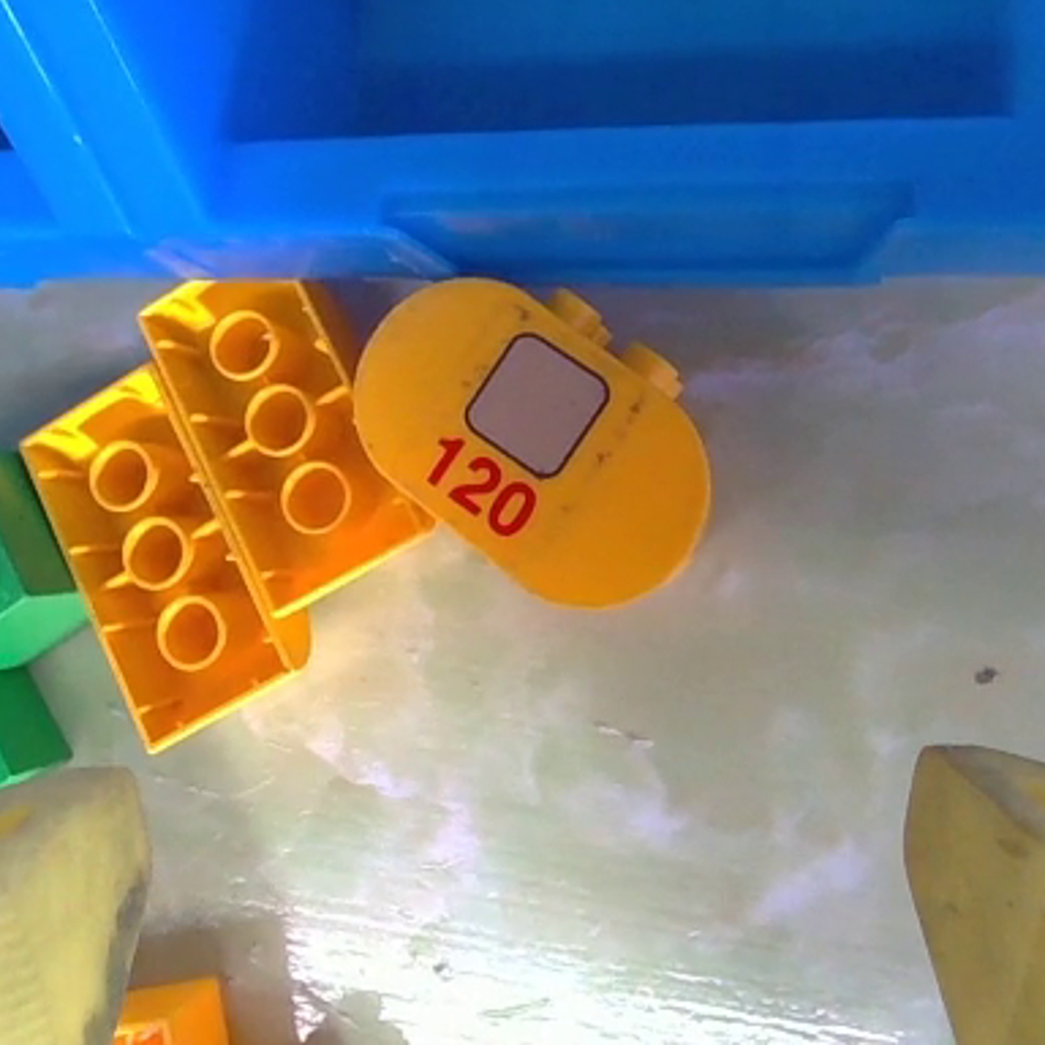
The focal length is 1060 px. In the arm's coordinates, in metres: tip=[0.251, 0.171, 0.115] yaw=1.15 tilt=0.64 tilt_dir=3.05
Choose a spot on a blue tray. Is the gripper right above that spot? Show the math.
Blue tray: at (289, 4)
Where the gripper would land: (655, 684)
Offset right in the image ≈ -0.054 m
Offset up in the image ≈ 0.119 m
Image right, in the arm's axes = (cos(yaw), sin(yaw)) = (cos(1.15), sin(1.15)) = (0.408, 0.913)
Image up, in the arm's axes = (-sin(yaw), cos(yaw)) = (-0.913, 0.408)
Move = offset right * image right + offset up * image up = -0.054 * (0.408, 0.913) + 0.119 * (-0.913, 0.408) = (-0.131, -0.001) m
Target = tip + move = (0.251, 0.171) + (-0.131, -0.001) = (0.120, 0.170) m
Length of the move = sqrt((-0.131)^2 + (-0.001)^2) = 0.131 m
Lined up (within 0.02 m)? 0.131 >= 0.02, so no
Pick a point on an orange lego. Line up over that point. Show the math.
Orange lego: at (191, 649)
Where the gripper would land: (655, 684)
Offset right in the image ≈ -0.081 m
Offset up in the image ≈ 0.008 m
Image right, in the arm's axes = (cos(yaw), sin(yaw)) = (cos(1.15), sin(1.15)) = (0.408, 0.913)
Image up, in the arm's axes = (-sin(yaw), cos(yaw)) = (-0.913, 0.408)
Move = offset right * image right + offset up * image up = -0.081 * (0.408, 0.913) + 0.008 * (-0.913, 0.408) = (-0.040, -0.071) m
Target = tip + move = (0.251, 0.171) + (-0.040, -0.071) = (0.211, 0.100) m
Length of the move = sqrt((-0.040)^2 + (-0.071)^2) = 0.081 m
Already lined up (within 0.02 m)? 0.081 >= 0.02, so no
